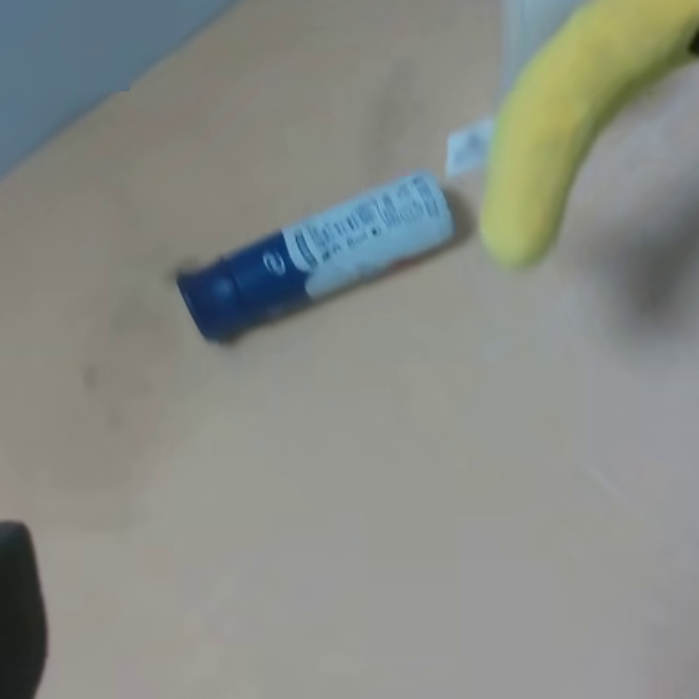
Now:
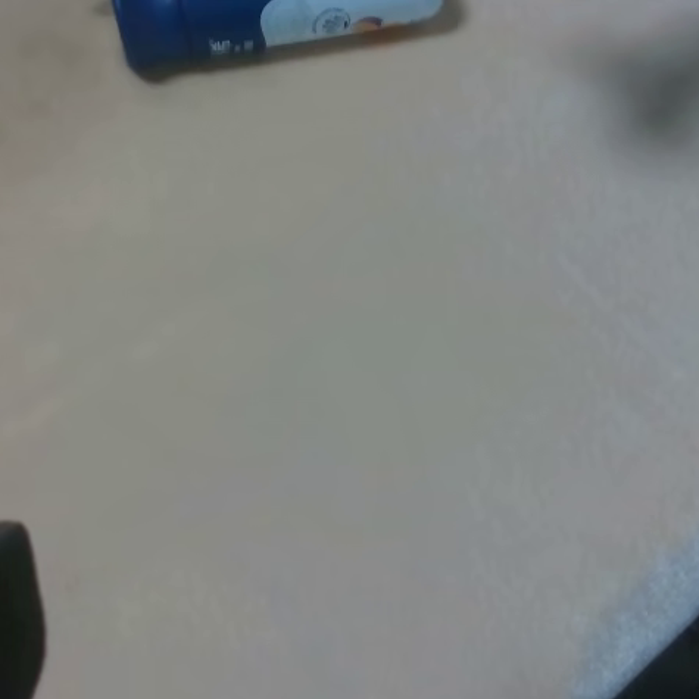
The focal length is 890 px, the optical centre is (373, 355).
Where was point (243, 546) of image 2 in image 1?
out of view
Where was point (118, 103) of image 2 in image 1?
[203, 368]
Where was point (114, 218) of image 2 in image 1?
[219, 481]
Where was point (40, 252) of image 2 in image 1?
[169, 523]
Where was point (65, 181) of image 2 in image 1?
[176, 452]
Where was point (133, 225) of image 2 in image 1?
[234, 486]
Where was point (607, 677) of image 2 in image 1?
out of view
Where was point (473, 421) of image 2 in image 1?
[523, 628]
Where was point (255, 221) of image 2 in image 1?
[328, 465]
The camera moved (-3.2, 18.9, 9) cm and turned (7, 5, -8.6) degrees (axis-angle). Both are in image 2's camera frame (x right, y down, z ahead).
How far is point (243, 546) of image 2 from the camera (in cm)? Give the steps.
Match in image 1: out of view, so can't triangulate
Depth ≈ 35.1 cm
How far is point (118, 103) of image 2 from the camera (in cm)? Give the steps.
Match in image 1: (203, 368)
Lens distortion: small
With the camera's turn undone = (203, 368) rotated by (-7, -5, 8.6) degrees = (111, 446)
Shift in y = 446 − 103 = 343 px
Pixels from centre = 446 − 355 = 91 px
Depth = (focal length × move down − pixels from centre × move ahead) / shift = (890 × 18.9 − 91 × 9) / 343 = (16821 − 819) / 343 = 16002 / 343 = 46.7 cm
